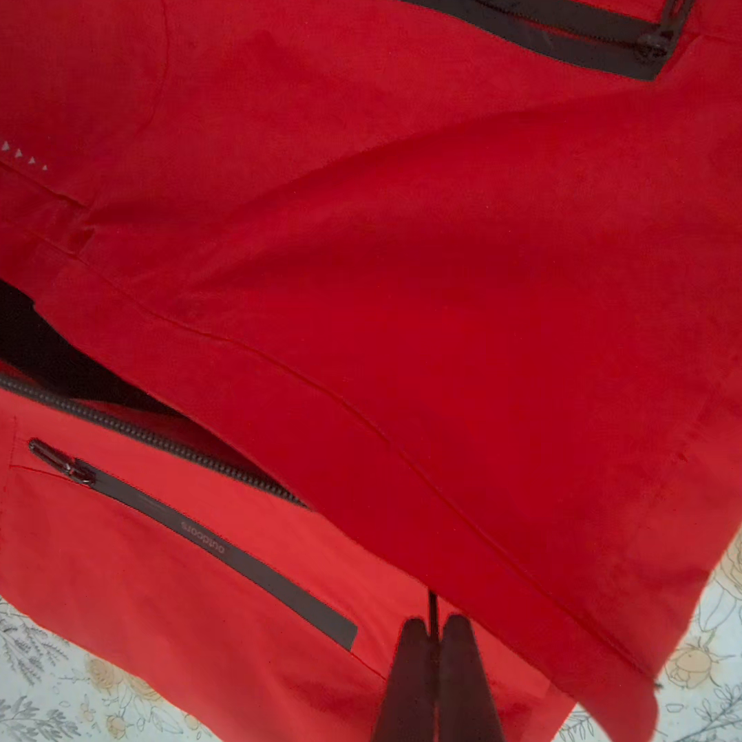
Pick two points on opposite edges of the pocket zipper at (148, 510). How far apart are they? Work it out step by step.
True span ≈ 18.5 cm
Endpoints: (31, 438), (355, 637)
Apparent span = √((355 - 31)² + (637 - 438)²) = 380 px
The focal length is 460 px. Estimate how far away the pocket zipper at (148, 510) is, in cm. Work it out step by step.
Distance = focal length · true span / apparent span = 460 · 18.5 / 380 = 22.4 cm
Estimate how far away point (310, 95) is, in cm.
18.3
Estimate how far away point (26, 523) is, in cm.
25.1
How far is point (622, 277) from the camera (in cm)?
15.9
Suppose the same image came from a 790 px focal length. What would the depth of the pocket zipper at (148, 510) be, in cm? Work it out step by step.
Distance = focal length · true span / apparent span = 790 · 18.5 / 380 = 38.5 cm
